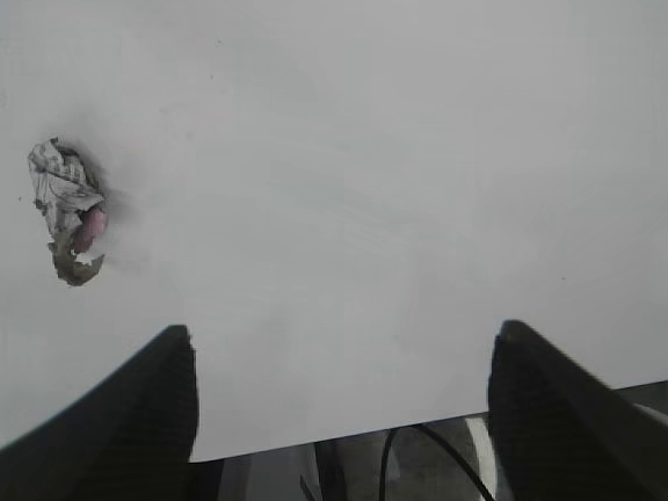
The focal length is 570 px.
Question: the depth at the spot at (x=51, y=437)?
[A] 80 mm
[B] 38 mm
[C] 170 mm
[D] 18 mm
Answer: A

Question: Estimate depth: the spot at (x=578, y=253).
[A] 313 mm
[B] 645 mm
Answer: A

Question: What is the direct line distance between the spot at (x=304, y=154) and the spot at (x=578, y=253)?
[A] 305 mm
[B] 160 mm
[C] 580 mm
Answer: B

Question: what is distance of the spot at (x=254, y=78) to the camera
[A] 134 mm
[B] 280 mm
Answer: B

Question: How far would I have to move to get from the spot at (x=637, y=289) to the spot at (x=51, y=437) in a straight line?
[A] 319 mm
[B] 188 mm
Answer: A

Question: Compute the depth of the spot at (x=304, y=154) in camera coordinates.
[A] 43 mm
[B] 81 mm
[C] 154 mm
[D] 291 mm
Answer: D

Question: Checking: how far is the spot at (x=637, y=289) from my camera right now?
[A] 321 mm
[B] 1408 mm
[C] 672 mm
Answer: A

